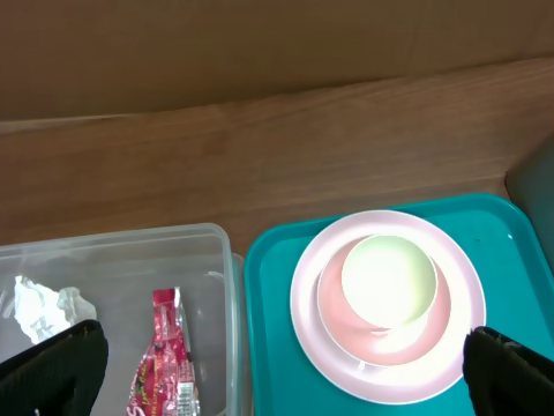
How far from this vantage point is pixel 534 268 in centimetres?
36.5

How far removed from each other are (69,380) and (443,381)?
33.6 centimetres

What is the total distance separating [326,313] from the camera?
13.59 inches

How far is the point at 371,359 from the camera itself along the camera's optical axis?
33.0 centimetres

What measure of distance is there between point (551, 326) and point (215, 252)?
0.337 metres

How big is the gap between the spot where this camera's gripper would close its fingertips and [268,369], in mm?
305

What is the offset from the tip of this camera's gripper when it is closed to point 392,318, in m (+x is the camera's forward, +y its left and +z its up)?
(0.192, -0.088, -0.051)

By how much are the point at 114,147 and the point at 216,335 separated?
29.5 centimetres

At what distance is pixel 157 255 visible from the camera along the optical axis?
404 mm

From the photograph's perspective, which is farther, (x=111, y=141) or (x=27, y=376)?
(x=111, y=141)

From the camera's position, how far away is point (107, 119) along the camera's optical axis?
545mm

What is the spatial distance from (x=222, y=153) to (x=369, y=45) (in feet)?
0.733

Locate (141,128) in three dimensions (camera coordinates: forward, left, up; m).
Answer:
(0.524, 0.187, 0.109)

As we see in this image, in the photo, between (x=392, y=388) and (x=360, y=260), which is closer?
(x=360, y=260)

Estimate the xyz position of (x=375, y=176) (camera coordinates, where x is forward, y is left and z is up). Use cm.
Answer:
(44.2, -11.7, 3.8)

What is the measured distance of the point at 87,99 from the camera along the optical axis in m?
0.536

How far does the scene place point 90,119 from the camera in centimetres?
56.0

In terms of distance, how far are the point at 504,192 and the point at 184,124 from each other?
0.408 metres

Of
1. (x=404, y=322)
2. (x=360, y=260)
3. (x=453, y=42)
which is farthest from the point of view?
(x=453, y=42)

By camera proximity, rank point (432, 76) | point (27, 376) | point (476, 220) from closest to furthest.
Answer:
point (27, 376) < point (476, 220) < point (432, 76)

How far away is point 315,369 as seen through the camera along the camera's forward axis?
14.45 inches

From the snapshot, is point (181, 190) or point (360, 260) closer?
point (360, 260)

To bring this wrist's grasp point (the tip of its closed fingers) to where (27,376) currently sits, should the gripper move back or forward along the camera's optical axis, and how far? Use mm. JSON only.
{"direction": "back", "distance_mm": 27}

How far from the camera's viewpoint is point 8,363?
0.229 feet

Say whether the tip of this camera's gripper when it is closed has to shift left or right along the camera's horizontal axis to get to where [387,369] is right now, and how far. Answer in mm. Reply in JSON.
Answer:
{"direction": "right", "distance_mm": 102}

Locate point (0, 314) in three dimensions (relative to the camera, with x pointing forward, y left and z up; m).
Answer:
(0.438, 0.320, -0.124)

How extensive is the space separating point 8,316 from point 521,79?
68.4 cm
